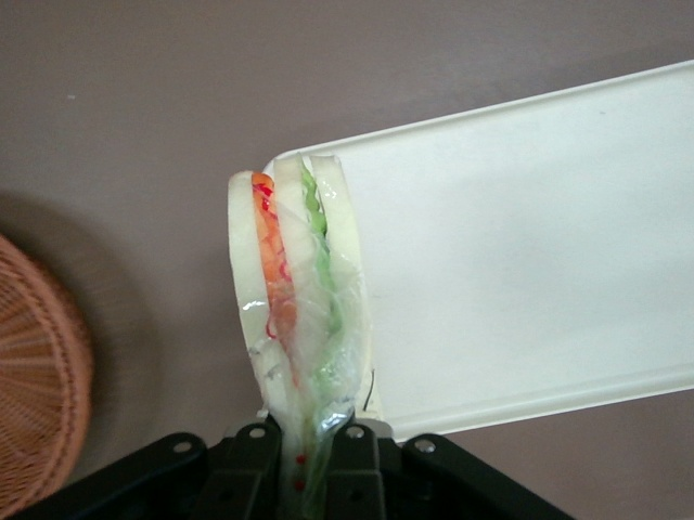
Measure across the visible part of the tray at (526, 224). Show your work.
Actual size ≈ 26.8 cm
Opposite edges: (487, 107), (556, 412)
Apparent size = √((556 − 487)² + (412 − 107)²) = 313 px
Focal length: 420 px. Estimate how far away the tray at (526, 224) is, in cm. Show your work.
Distance = focal length × actual size ÷ apparent size = 420 × 26.8 ÷ 313 = 36.0 cm
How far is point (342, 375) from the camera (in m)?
0.131
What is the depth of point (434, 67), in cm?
33.1
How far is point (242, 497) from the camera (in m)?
0.084
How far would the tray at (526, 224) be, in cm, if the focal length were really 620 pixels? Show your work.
Distance = focal length × actual size ÷ apparent size = 620 × 26.8 ÷ 313 = 53.1 cm
